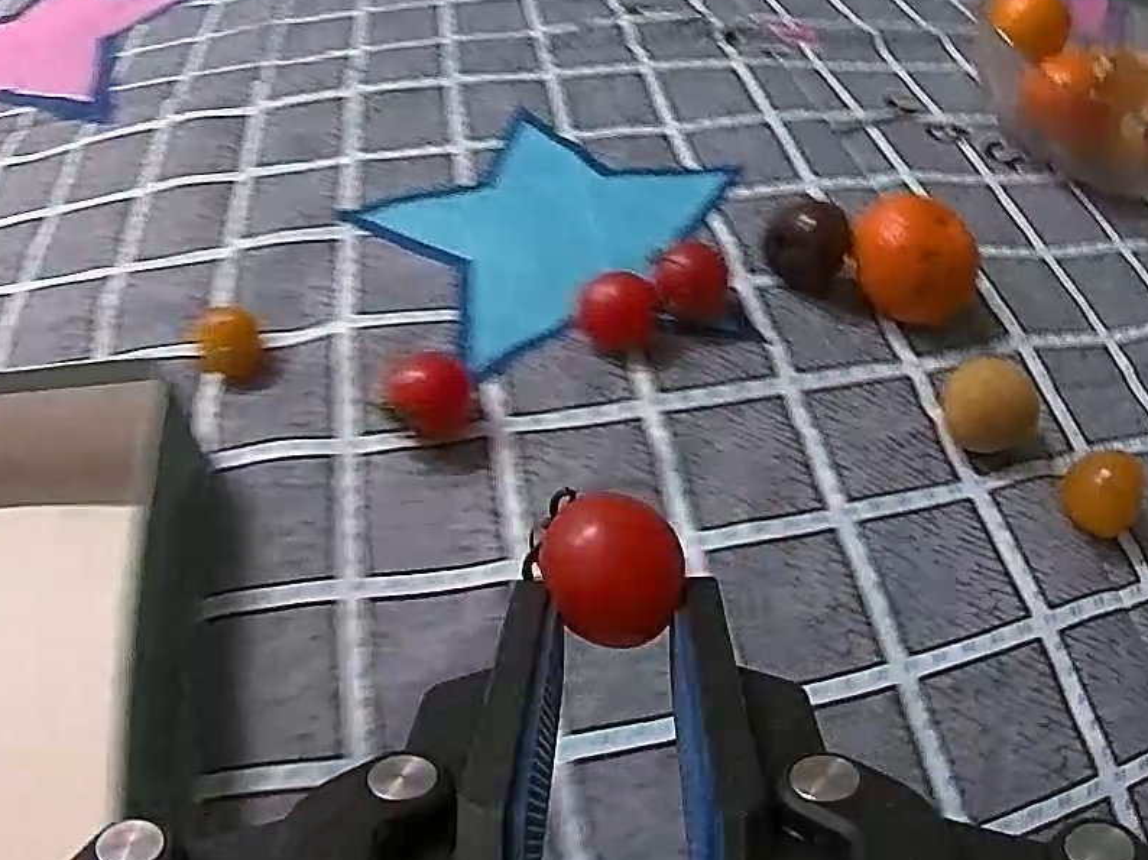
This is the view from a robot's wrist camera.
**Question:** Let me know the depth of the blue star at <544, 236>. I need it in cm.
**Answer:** 27.4

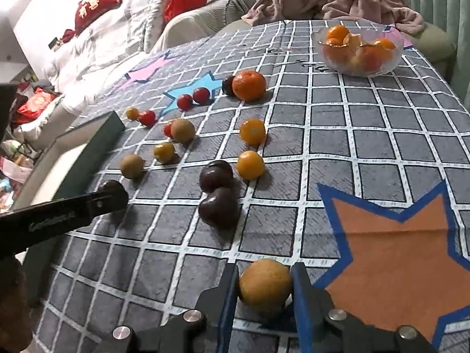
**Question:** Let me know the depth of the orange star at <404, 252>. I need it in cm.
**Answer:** 12.6

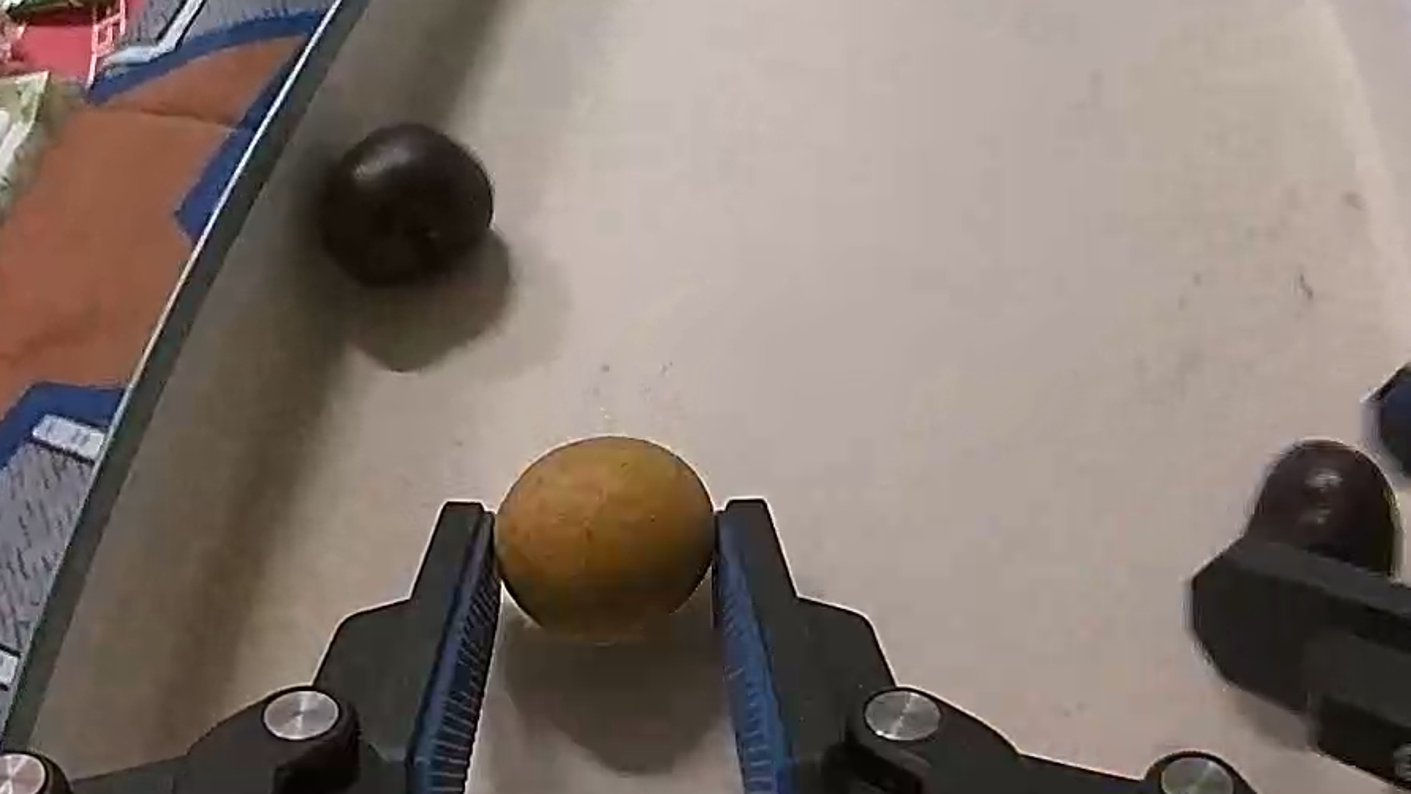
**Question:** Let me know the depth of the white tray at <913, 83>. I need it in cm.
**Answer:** 17.6

